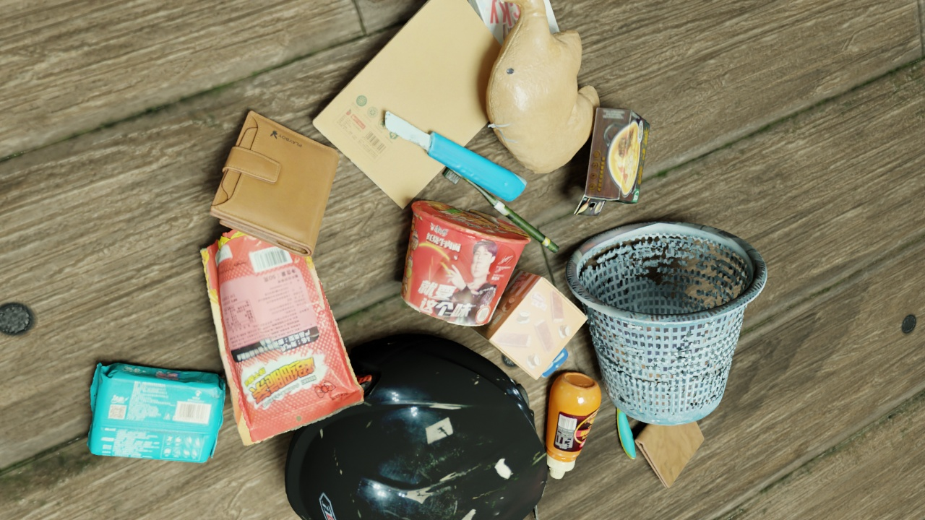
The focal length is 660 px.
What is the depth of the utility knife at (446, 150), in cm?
75.6
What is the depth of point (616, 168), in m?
0.774
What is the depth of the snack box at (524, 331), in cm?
78.5
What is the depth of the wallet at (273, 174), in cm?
67.1
